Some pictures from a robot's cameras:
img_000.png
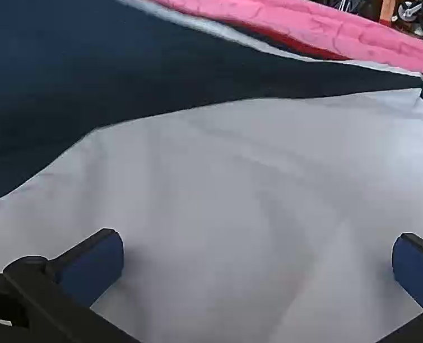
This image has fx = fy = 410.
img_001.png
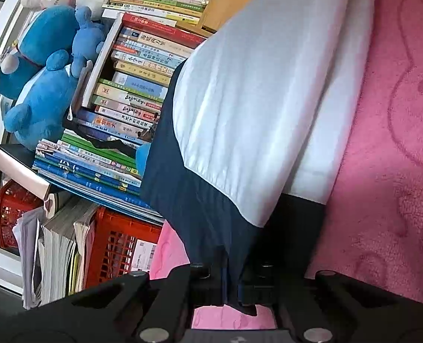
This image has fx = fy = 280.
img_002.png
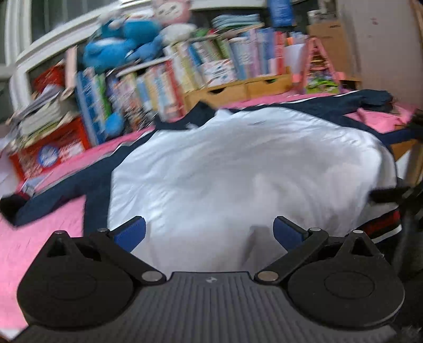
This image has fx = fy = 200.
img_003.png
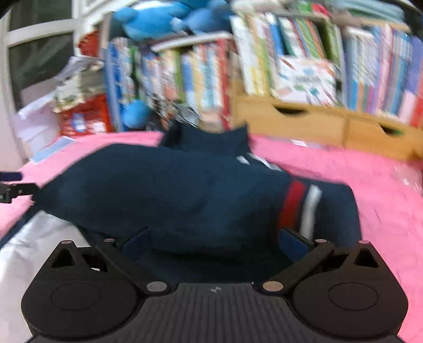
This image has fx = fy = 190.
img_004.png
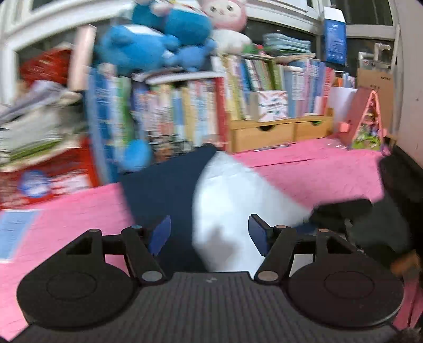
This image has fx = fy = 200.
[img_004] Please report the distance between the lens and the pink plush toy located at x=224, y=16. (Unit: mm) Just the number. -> 456
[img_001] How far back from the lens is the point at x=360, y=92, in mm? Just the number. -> 117
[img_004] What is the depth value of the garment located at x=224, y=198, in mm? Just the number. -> 273
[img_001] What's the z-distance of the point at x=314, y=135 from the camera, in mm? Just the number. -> 119
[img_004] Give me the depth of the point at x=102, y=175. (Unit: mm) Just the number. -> 420
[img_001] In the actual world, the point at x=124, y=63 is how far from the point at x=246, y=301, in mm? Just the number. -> 505
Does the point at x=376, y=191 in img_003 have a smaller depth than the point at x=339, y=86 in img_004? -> Yep.
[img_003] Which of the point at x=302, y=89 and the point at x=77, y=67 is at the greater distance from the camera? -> point at x=77, y=67
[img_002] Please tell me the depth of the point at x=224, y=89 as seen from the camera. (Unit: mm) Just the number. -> 665
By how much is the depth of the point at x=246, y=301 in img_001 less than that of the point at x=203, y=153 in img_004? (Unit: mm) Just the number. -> 268
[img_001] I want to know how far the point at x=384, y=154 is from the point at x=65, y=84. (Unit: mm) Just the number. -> 530
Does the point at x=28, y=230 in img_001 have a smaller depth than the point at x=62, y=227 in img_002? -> Nope.
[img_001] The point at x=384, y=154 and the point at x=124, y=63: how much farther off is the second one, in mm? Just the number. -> 395
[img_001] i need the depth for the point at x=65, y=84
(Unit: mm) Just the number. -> 461
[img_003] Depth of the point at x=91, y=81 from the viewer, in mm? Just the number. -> 432
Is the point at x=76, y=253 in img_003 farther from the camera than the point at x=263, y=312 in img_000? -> Nope.
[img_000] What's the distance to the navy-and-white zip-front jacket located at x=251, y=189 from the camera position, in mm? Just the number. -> 176
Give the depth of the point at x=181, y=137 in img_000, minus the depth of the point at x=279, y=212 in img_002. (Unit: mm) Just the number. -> 42
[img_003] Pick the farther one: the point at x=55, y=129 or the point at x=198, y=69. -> point at x=55, y=129
